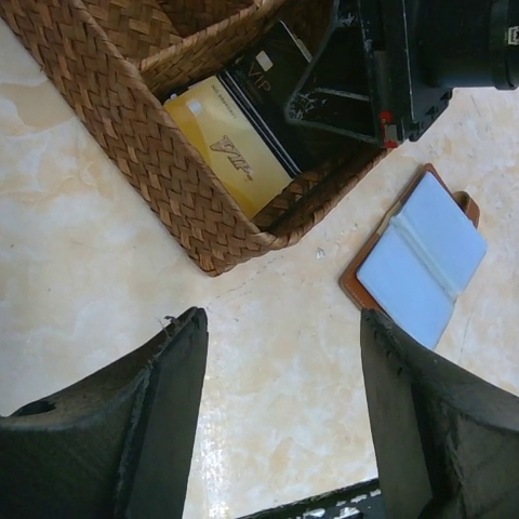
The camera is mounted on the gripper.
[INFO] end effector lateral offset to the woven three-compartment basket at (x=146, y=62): 2.5 inches to the left
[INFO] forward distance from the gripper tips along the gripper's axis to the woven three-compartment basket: 4.8 inches
